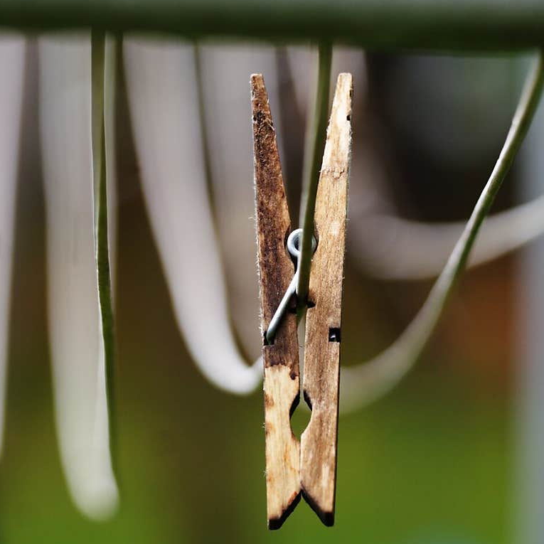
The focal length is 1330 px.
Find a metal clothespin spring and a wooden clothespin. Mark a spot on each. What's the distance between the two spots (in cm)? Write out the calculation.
Metal clothespin spring: at (291, 286), depth ≈ 21.2 cm
Wooden clothespin: at (321, 315), depth ≈ 21.4 cm
Difference across the image ≈ 0.7 cm
Depth difference = 21.4 − 21.2 = 0.2 cm
Straight-line distance = √(difference across the image² + depth difference²) = √(0.7² + 0.2²) = 0.7 cm
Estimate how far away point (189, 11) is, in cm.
17.9
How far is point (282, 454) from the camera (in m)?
0.213
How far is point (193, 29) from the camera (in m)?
0.181
